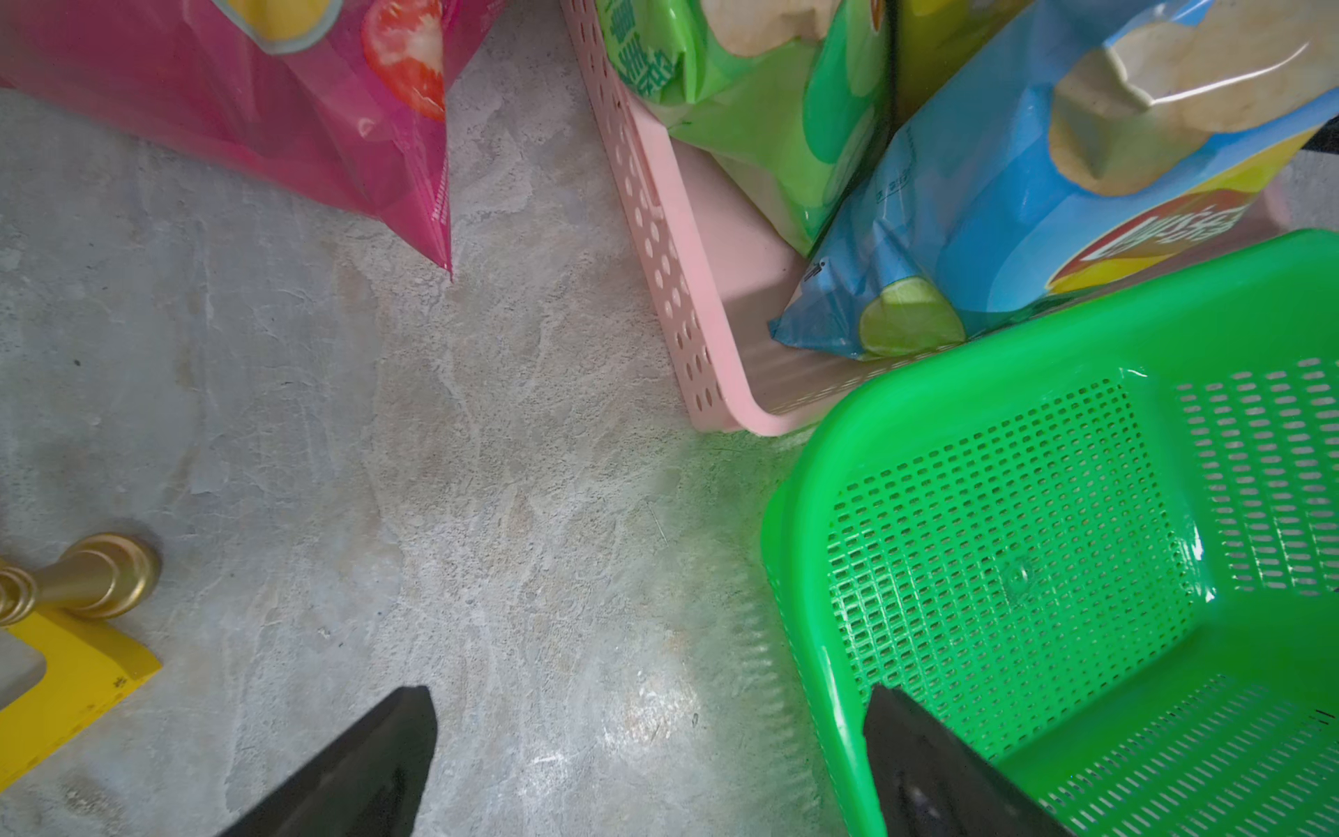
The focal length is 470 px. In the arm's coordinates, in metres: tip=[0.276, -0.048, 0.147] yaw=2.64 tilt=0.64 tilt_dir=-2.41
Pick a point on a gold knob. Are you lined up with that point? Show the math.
Gold knob: at (104, 579)
Where the gripper would land if lowered straight down: (588, 584)
Offset right in the picture: about -0.179 m
Offset up in the picture: about 0.012 m
Picture right, in the arm's axes = (cos(yaw), sin(yaw)) = (cos(2.64), sin(2.64)) = (-0.877, 0.481)
Picture up, in the arm's axes = (-sin(yaw), cos(yaw)) = (-0.481, -0.877)
Move = offset right * picture right + offset up * picture up = -0.179 * (-0.877, 0.481) + 0.012 * (-0.481, -0.877) = (0.151, -0.097) m
Target = tip + move = (0.276, -0.048) + (0.151, -0.097) = (0.427, -0.145) m
Distance to move = sqrt(0.151^2 + (-0.097)^2) = 0.179 m
Lined up (within 0.02 m)? 0.179 >= 0.02, so no
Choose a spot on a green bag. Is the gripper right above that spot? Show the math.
Green bag: at (778, 100)
Where the gripper would land if lowered straight down: (588, 584)
Offset right in the picture: about 0.046 m
Offset up in the picture: about 0.153 m
Picture right, in the arm's axes = (cos(yaw), sin(yaw)) = (cos(2.64), sin(2.64)) = (-0.877, 0.481)
Picture up, in the arm's axes = (-sin(yaw), cos(yaw)) = (-0.481, -0.877)
Move = offset right * picture right + offset up * picture up = 0.046 * (-0.877, 0.481) + 0.153 * (-0.481, -0.877) = (-0.114, -0.112) m
Target = tip + move = (0.276, -0.048) + (-0.114, -0.112) = (0.162, -0.160) m
Distance to move = sqrt((-0.114)^2 + (-0.112)^2) = 0.160 m
Lined up (within 0.02 m)? 0.160 >= 0.02, so no
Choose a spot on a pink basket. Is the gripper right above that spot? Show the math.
Pink basket: at (671, 181)
Where the gripper would land if lowered straight down: (588, 584)
Offset right in the picture: about 0.018 m
Offset up in the picture: about 0.138 m
Picture right, in the arm's axes = (cos(yaw), sin(yaw)) = (cos(2.64), sin(2.64)) = (-0.877, 0.481)
Picture up, in the arm's axes = (-sin(yaw), cos(yaw)) = (-0.481, -0.877)
Move = offset right * picture right + offset up * picture up = 0.018 * (-0.877, 0.481) + 0.138 * (-0.481, -0.877) = (-0.082, -0.112) m
Target = tip + move = (0.276, -0.048) + (-0.082, -0.112) = (0.194, -0.160) m
Distance to move = sqrt((-0.082)^2 + (-0.112)^2) = 0.139 m
Lined up (within 0.02 m)? 0.139 >= 0.02, so no
